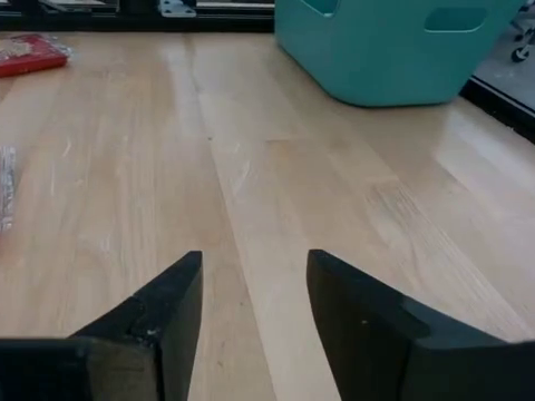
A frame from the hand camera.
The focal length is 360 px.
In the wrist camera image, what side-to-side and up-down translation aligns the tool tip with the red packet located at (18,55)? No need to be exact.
233 millimetres to the left, 69 millimetres up
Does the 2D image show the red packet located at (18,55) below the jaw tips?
no
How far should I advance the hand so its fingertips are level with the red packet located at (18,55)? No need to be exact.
330 millimetres
